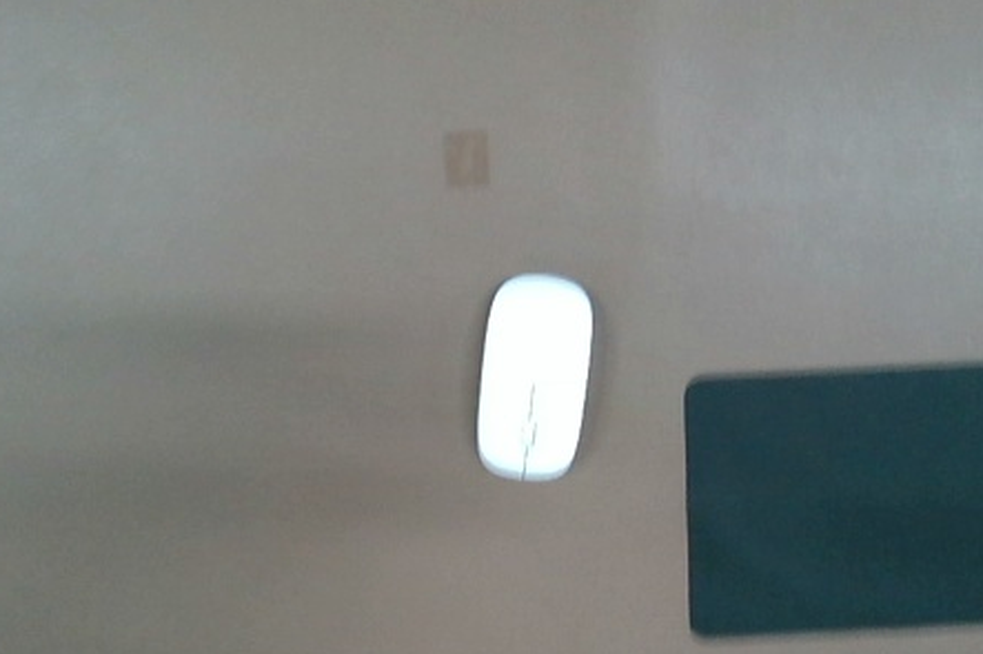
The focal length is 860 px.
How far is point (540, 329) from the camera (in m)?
0.475
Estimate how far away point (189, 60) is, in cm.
46.3
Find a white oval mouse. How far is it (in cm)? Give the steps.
Position in the image: (542, 313)
Endpoints: (522, 480), (545, 275)
Size in the image = √((545 - 522)² + (480 - 275)²) = 206 px
True size ≈ 11.7 cm
Depth = focal length × true size / size in the image = 860 × 11.7 / 206 = 48.8 cm
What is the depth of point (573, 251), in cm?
48.2
